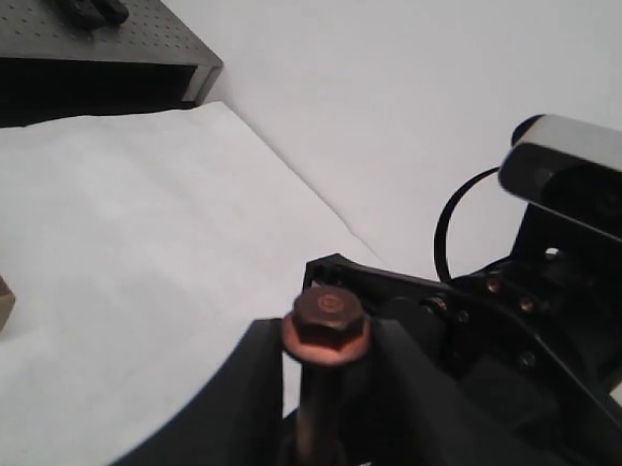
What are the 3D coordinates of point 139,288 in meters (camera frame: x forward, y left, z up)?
(0.509, 0.163, -0.052)

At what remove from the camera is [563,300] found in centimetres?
18.4

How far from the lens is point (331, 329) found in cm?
10.0

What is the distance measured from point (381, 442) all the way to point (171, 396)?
385mm

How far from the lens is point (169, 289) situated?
53.0cm

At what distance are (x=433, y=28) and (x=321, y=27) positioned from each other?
0.166 meters

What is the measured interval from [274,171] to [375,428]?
0.736 metres

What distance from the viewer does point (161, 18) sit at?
0.838 m

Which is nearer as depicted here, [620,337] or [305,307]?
[305,307]

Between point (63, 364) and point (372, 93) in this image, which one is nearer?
point (63, 364)

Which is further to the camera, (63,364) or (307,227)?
(307,227)

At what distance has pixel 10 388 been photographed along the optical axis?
38.1 cm

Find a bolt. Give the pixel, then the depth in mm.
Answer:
[320,407], 106 mm

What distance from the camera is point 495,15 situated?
65.5 cm

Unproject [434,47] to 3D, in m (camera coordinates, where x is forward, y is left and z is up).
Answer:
(0.701, -0.165, 0.247)

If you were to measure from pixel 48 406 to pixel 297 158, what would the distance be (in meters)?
0.552

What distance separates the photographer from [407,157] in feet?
2.508

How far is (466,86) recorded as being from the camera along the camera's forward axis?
696mm
